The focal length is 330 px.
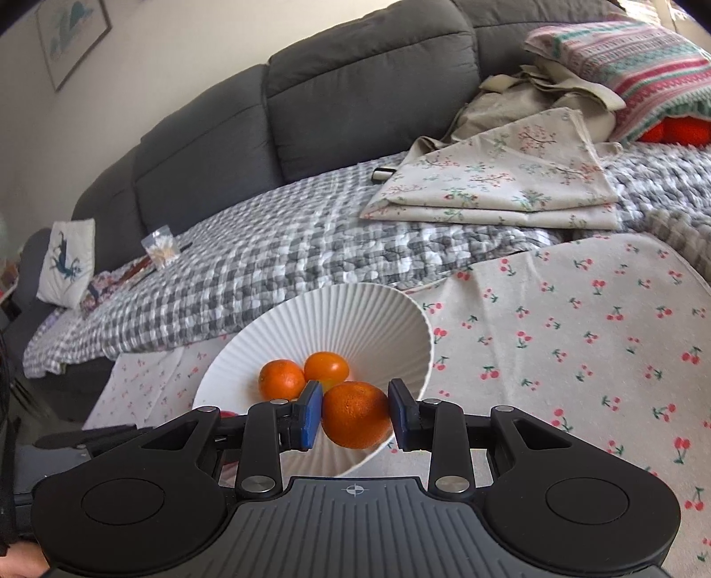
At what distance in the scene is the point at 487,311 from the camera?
27.9 cm

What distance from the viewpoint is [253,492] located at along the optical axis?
0.05 m

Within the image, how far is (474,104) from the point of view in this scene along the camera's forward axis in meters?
0.55

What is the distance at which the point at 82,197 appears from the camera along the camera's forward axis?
41.71 inches

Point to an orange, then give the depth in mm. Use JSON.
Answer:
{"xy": [356, 414], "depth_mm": 125}

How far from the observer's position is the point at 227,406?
10.71 inches

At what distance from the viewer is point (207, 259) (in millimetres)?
492

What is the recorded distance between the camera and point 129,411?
1.205 feet

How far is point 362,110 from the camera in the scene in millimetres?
687

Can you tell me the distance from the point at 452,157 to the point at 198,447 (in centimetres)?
50.9

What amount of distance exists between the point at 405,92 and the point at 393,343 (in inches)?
25.67

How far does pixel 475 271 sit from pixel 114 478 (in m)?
0.30

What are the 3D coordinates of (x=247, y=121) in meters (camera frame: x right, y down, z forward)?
(-0.311, -0.527, 0.800)

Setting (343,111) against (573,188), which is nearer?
(573,188)

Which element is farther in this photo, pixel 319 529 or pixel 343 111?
pixel 343 111

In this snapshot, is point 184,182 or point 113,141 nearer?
point 184,182

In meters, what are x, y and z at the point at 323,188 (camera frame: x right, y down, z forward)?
(-0.069, -0.249, 0.660)

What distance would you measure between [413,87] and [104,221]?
1.18 m
